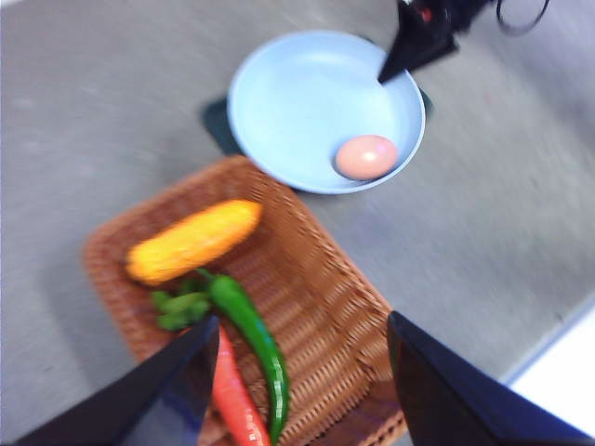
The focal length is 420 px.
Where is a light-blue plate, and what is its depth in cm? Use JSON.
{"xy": [307, 93], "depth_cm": 53.7}
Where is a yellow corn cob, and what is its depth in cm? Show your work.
Location: (192, 242)
Opposite edges: (129, 273), (260, 208)
Span in the image = sqrt((260 - 129)^2 + (273 - 208)^2) = 146 px
Actual span ≈ 14.1 cm
Distance = focal length * actual span / span in the image = 420 * 14.1 / 146 = 40.6 cm
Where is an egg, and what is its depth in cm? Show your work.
Location: (366, 157)
Opposite edges: (336, 157), (397, 157)
Span in the image = 397 - 336 = 61 px
Actual span ≈ 6.8 cm
Distance = focal length * actual span / span in the image = 420 * 6.8 / 61 = 46.8 cm
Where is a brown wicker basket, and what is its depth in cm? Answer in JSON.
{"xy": [323, 313], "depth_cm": 42.3}
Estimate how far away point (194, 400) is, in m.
0.10
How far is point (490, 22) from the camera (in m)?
0.66
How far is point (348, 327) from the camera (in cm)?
40.4
